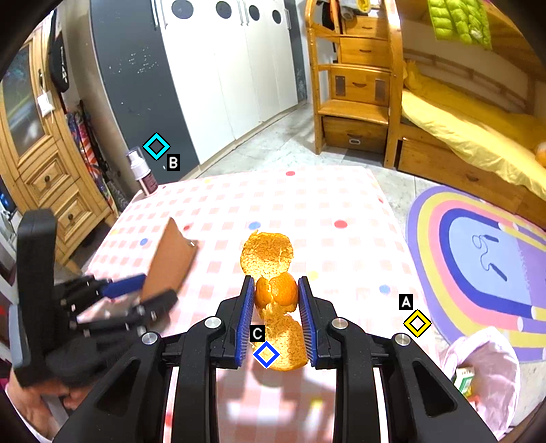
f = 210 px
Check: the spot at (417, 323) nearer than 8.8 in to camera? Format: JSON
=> {"result": true}
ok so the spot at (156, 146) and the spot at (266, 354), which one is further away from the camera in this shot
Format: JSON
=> {"result": "spot at (156, 146)"}
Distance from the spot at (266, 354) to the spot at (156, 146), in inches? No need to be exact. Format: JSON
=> {"result_in": 45}
